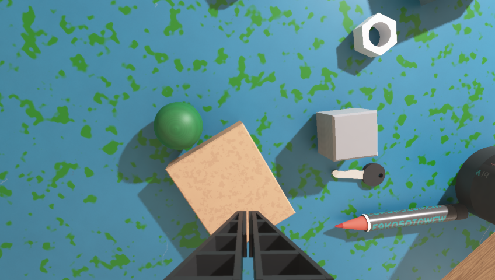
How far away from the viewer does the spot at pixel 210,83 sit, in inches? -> Somewhere near 8.2 in.
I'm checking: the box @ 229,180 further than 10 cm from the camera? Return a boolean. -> True
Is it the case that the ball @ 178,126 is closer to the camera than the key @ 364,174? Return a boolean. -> True
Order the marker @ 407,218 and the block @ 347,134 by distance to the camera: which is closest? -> The block sits closer.
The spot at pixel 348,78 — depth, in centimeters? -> It's roughly 22.0 cm from the lens.
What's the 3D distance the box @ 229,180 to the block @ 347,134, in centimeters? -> It's about 8.8 cm.
